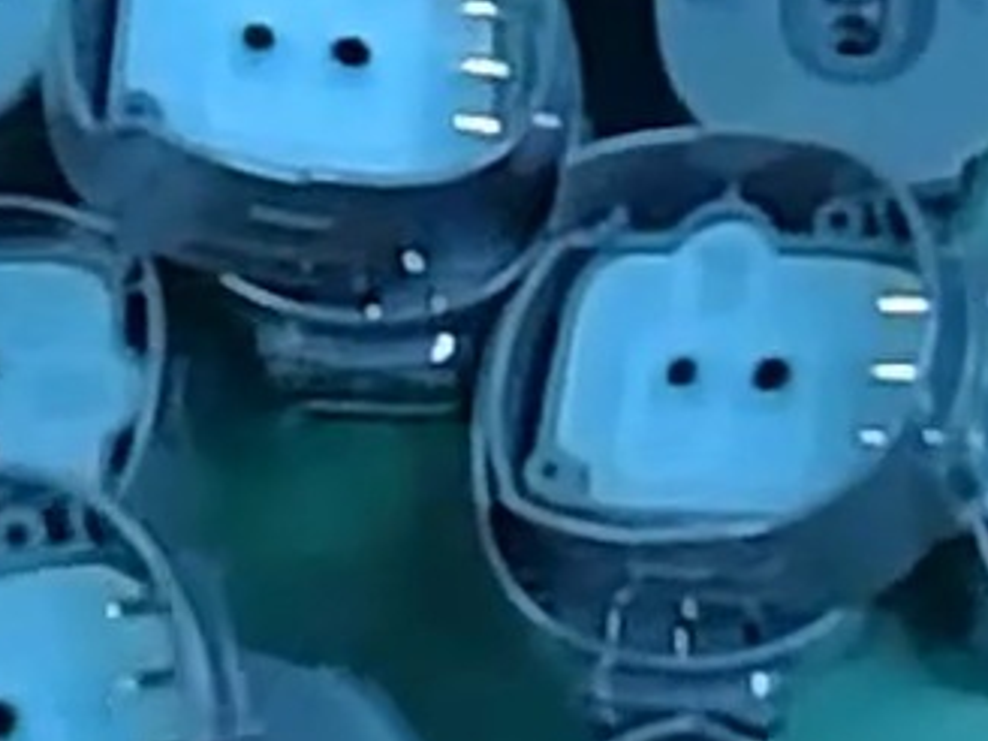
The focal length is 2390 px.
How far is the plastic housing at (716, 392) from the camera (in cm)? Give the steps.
Endpoints: (739, 136), (743, 726)
Real size ≈ 3.3 cm
Size in the image = √((743 − 739)² + (726 − 136)²) = 590 px
Distance from the camera = focal length × real size ÷ size in the image = 2390 × 3.3 ÷ 590 = 13.4 cm
